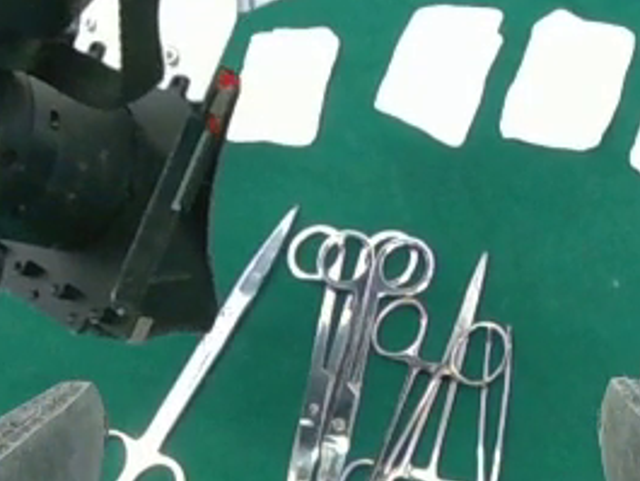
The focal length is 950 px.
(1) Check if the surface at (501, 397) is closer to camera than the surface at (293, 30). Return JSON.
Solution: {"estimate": true}
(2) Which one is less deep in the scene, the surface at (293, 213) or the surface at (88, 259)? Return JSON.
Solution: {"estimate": "surface at (88, 259)"}
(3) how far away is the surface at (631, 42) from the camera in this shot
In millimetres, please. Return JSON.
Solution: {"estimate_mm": 445}
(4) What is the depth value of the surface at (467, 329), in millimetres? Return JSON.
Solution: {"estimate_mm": 400}
